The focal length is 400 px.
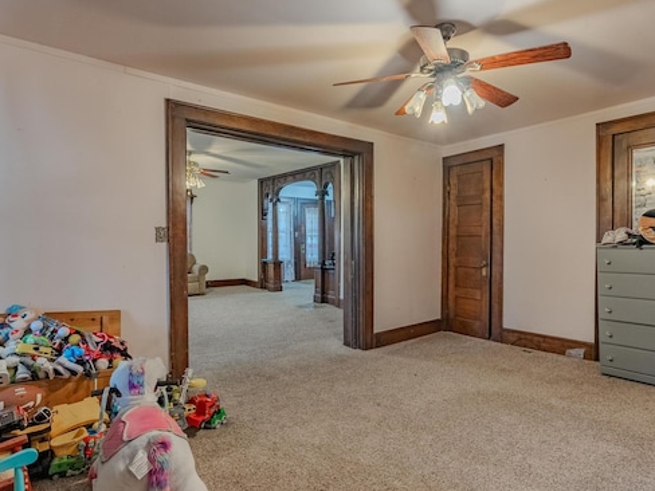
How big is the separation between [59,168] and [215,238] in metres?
6.97

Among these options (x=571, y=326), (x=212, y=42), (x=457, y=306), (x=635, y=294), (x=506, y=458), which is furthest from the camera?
(x=457, y=306)

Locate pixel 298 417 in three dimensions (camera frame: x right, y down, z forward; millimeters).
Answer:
(-180, 1107, 2572)

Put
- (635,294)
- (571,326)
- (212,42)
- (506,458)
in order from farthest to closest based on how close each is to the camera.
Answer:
1. (571,326)
2. (635,294)
3. (212,42)
4. (506,458)

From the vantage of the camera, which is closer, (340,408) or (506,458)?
(506,458)

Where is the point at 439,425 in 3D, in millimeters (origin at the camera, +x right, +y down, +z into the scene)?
(688, 1105, 2410)

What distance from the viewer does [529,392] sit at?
2917 mm

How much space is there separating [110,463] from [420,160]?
4.25 m

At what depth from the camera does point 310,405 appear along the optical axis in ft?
9.07

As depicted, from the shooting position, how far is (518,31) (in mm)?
2289

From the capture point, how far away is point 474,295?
4.68 metres

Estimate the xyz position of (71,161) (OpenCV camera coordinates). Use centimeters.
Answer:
(-164, -54, 270)

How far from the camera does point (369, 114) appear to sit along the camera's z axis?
3.83 m

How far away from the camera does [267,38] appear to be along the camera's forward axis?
2451mm

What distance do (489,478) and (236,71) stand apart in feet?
9.63

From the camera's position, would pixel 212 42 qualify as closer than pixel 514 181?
Yes

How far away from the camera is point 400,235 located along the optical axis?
4.61 m

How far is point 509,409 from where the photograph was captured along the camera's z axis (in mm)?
2623

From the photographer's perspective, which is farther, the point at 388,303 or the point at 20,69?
the point at 388,303

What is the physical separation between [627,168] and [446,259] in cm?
208

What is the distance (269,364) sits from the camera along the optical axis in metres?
3.73

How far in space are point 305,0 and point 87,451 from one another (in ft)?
8.12

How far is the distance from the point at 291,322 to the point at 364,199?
223 centimetres
